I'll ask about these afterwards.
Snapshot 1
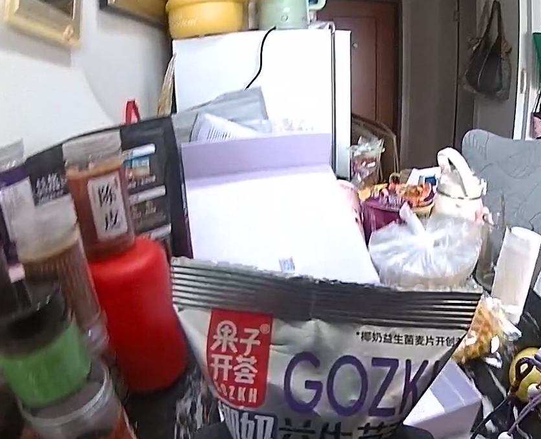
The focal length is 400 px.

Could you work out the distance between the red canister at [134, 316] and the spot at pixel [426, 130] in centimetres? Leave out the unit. 358.5
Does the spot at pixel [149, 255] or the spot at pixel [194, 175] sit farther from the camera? spot at pixel [194, 175]
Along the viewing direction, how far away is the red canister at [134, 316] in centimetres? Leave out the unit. 36.4
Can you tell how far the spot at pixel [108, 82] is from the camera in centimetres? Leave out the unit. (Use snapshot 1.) 80.4
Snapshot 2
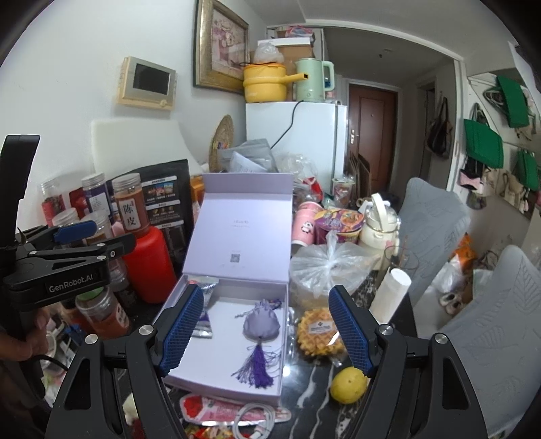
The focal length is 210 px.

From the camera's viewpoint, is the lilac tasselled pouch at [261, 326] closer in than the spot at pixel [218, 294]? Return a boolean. true
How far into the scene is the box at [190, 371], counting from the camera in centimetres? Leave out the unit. 26.9
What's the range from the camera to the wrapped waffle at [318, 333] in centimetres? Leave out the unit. 30.4
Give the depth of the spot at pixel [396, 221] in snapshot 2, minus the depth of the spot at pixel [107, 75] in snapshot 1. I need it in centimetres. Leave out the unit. -36.3
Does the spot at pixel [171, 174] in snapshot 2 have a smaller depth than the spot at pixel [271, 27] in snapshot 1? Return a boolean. true
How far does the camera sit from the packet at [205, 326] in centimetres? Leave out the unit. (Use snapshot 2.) 34.2
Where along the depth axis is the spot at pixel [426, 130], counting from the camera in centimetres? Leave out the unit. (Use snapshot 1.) 344.8
